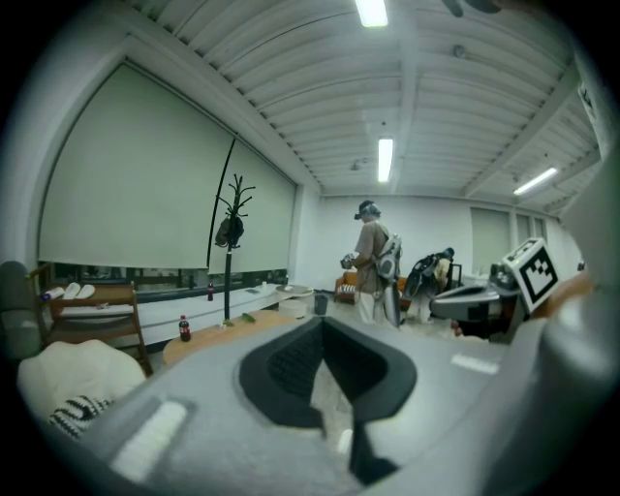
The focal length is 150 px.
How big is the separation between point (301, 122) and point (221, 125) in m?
1.099

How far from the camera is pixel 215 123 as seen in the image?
1.283m

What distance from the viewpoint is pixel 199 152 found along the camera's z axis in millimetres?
1204

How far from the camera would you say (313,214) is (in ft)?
11.945

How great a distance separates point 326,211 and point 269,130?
247.3cm

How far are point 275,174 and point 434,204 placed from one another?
3.708 metres

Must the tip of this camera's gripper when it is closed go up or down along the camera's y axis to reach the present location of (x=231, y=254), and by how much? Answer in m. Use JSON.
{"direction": "down", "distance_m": 0.057}

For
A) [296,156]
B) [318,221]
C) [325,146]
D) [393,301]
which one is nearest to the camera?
[393,301]

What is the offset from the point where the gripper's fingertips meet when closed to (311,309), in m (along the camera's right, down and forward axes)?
(-0.134, 1.146, 2.356)

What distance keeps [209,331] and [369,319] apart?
4.190 feet

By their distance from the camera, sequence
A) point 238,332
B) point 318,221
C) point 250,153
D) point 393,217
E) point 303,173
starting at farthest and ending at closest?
point 318,221 > point 393,217 > point 303,173 > point 250,153 > point 238,332

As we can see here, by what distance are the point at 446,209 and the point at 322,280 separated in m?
3.645

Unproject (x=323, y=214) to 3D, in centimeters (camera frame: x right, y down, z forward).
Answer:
(12.6, -77.2, 396.2)

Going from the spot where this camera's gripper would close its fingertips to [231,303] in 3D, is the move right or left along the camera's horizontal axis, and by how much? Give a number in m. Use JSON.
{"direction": "left", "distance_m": 1.096}

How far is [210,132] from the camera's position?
1262 mm

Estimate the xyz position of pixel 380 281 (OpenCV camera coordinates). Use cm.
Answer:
(56.7, 35.8, 126.0)

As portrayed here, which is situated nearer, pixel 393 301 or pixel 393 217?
pixel 393 301

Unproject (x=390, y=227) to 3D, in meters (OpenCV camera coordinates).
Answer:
(1.754, -0.374, 3.323)

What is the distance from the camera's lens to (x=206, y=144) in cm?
126.5

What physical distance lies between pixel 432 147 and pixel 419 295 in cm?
241.5

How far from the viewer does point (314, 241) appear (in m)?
3.782

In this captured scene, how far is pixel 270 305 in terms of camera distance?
7.477 feet

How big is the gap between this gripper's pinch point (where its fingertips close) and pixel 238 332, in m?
1.058

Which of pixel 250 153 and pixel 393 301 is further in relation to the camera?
pixel 250 153

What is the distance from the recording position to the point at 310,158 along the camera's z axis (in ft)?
8.688

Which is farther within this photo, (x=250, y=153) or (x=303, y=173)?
(x=303, y=173)

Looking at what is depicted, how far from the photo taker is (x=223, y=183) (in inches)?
62.05
